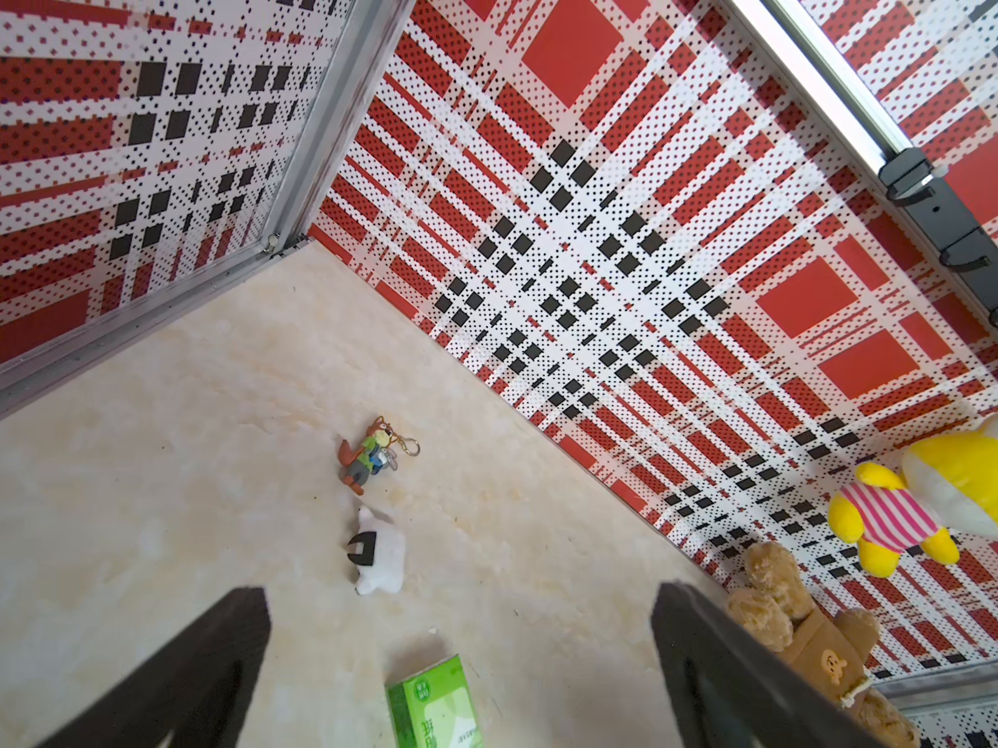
| the small white plush along-axis offset from the jaw tips | 0.176 m. |
| sideways move to the green packet | 0.015 m left. |
| hand-cam up/down offset from the gripper's centerline to the green packet | 0.238 m down. |
| fingertip-to-small white plush lateral offset | 0.064 m left. |
| forward gap from fingertips along the approach axis to the green packet | 0.091 m. |
